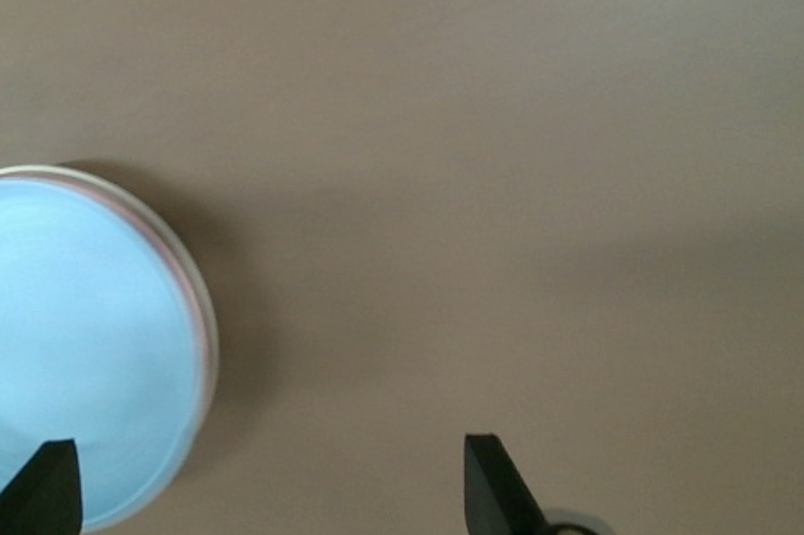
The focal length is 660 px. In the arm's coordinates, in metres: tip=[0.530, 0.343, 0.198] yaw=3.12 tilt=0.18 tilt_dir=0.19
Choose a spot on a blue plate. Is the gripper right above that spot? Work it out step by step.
Blue plate: pixel (27, 343)
Going straight down, the gripper lands at: (359, 262)
Gap right in the image ≈ -0.177 m
Gap up in the image ≈ -0.039 m
Image right, in the arm's axes = (cos(yaw), sin(yaw)) = (cos(3.12), sin(3.12)) = (-1.000, 0.022)
Image up, in the arm's axes = (-sin(yaw), cos(yaw)) = (-0.022, -1.000)
Move = gap right × image right + gap up × image up = -0.177 × (-1.000, 0.022) + (-0.039) × (-0.022, -1.000) = (0.178, 0.035) m
Target = tip + move = (0.530, 0.343) + (0.178, 0.035) = (0.708, 0.378) m
Length of the move = √(0.178² + 0.035²) = 0.181 m
Lined up (within 0.02 m)? 0.181 ≥ 0.02, so no
